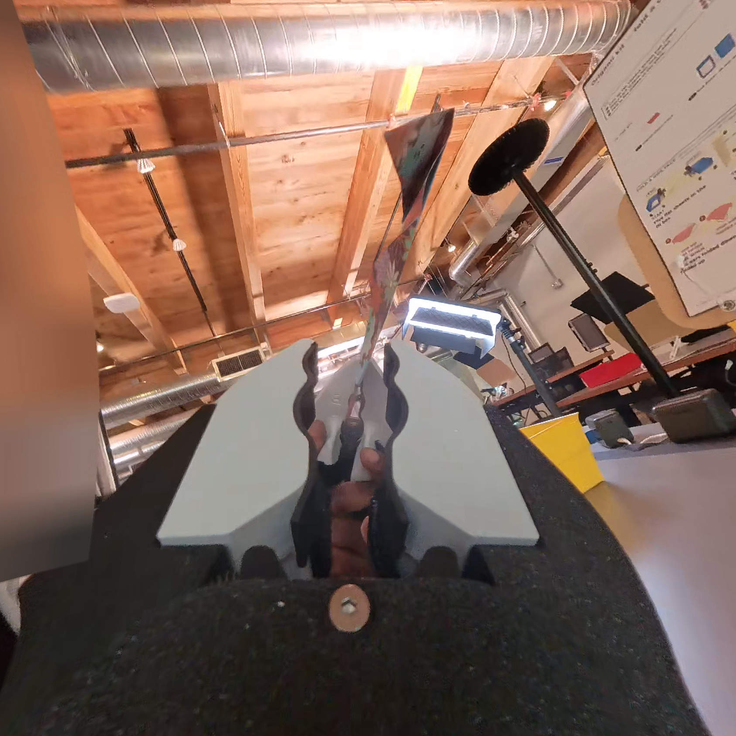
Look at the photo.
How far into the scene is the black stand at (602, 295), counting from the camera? 156.3 centimetres
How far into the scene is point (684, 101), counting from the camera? 46.2 centimetres
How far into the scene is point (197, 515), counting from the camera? 6.5 centimetres
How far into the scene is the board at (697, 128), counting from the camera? 44.9 centimetres
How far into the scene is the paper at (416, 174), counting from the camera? 8.4 centimetres
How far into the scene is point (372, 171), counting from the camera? 319.7 centimetres
